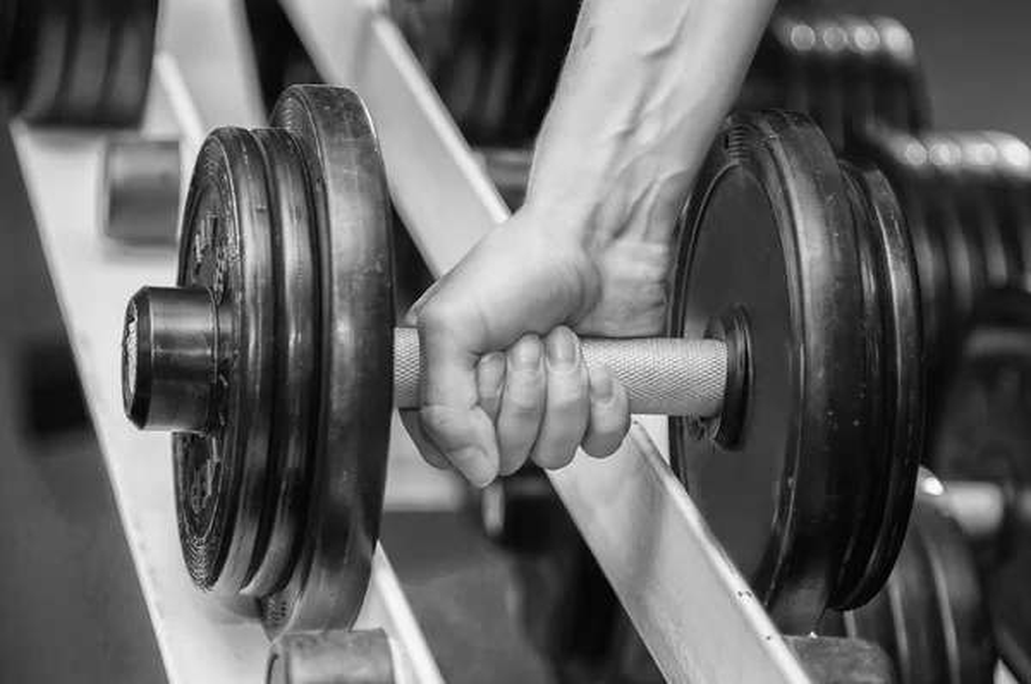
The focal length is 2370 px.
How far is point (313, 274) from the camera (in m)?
0.890
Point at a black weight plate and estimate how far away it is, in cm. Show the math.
Pixel: (344, 360)
Edges: (339, 628), (349, 91)
Size in pixels = sqrt((349 - 339)^2 + (628 - 91)^2) = 537 px
Actual size: about 20.1 cm
Depth = focal length * actual size / size in pixels = 2370 * 20.1 / 537 = 88.7 cm
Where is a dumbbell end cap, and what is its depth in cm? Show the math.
Pixel: (169, 360)
Edges: (167, 430), (170, 287)
Size in pixels = sqrt((170 - 167)^2 + (430 - 287)^2) = 143 px
Actual size: about 5.5 cm
Depth = focal length * actual size / size in pixels = 2370 * 5.5 / 143 = 91.2 cm
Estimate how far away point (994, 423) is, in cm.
131.7
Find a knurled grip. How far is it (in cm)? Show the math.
Pixel: (631, 363)
Edges: (394, 363), (724, 377)
Size in pixels = sqrt((724 - 394)^2 + (377 - 363)^2) = 330 px
Actual size: about 13.4 cm
Depth = focal length * actual size / size in pixels = 2370 * 13.4 / 330 = 96.2 cm
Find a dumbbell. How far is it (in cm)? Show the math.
Pixel: (342, 361)
Edges: (129, 354), (920, 361)
Size in pixels = sqrt((920 - 129)^2 + (361 - 354)^2) = 791 px
Actual size: about 31.0 cm
Depth = focal length * actual size / size in pixels = 2370 * 31.0 / 791 = 92.9 cm
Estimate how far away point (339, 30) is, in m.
1.348
